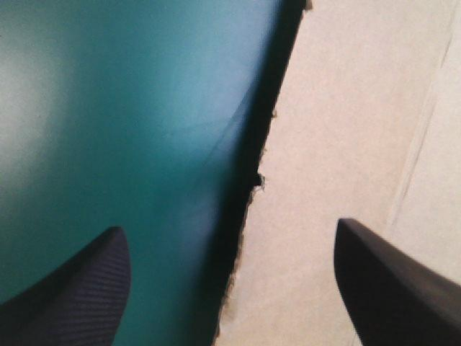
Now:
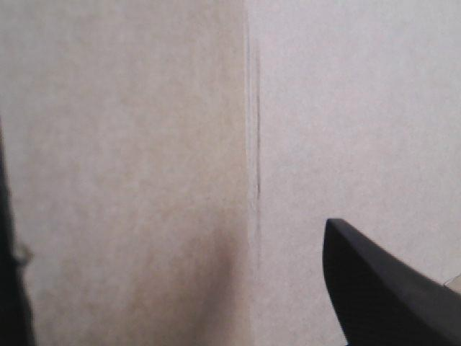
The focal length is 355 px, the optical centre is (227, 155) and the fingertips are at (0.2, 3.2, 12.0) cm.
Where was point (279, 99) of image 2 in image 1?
[438, 138]
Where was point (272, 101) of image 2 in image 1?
[434, 138]
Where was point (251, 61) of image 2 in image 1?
[428, 107]
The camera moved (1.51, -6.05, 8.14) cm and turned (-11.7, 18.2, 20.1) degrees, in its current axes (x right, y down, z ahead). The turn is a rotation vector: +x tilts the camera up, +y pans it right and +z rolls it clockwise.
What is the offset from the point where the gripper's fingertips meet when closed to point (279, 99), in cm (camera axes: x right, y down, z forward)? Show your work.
Same point in image 1: (438, 138)
Lens distortion: small
With the camera's turn undone = (438, 138) rotated by (11.7, -18.2, -20.1) degrees = (285, 22)
Parallax in y = 22 - 99 = -77 px
Pixels from centre = 22 - 155 = -133 px
Depth = (focal length × move down - pixels from centre × move ahead) / parallax = (355 × (-6.05) - (-133) × 8.14) / (-77) = (-2147.75 - (-1082.62)) / (-77) = -1065.13 / (-77) = 13.8 cm
Right of the camera = (x - centre x) × depth / focal length = (279 - 227) × 13.8 / 355 = 2.0 cm
Down from the camera = (y - centre y) × depth / focal length = (99 - 155) × 13.8 / 355 = -2.2 cm
From the fingertips = (right, down, depth) - fingertips = (2.0, -2.2, 13.8) - (0.2, 3.2, 12.0) = (1.8, -5.4, 1.8) cm
Would closing now pinch that exact spot? no
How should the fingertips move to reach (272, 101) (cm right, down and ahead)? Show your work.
Same point in image 1: (434, 138)
Lens distortion: small
With the camera's turn undone = (434, 138) rotated by (11.7, -18.2, -20.1) degrees = (282, 23)
Parallax in y = 23 - 101 = -78 px
Pixels from centre = 23 - 155 = -132 px
Depth = (focal length × move down - pixels from centre × move ahead) / parallax = (355 × (-6.05) - (-132) × 8.14) / (-78) = (-2147.75 - (-1074.48)) / (-78) = -1073.27 / (-78) = 13.8 cm
Right of the camera = (x - centre x) × depth / focal length = (272 - 227) × 13.8 / 355 = 1.7 cm
Down from the camera = (y - centre y) × depth / focal length = (101 - 155) × 13.8 / 355 = -2.1 cm
From the fingertips = (right, down, depth) - fingertips = (1.7, -2.1, 13.8) - (0.2, 3.2, 12.0) = (1.5, -5.3, 1.8) cm
Would closing now pinch that exact spot? no
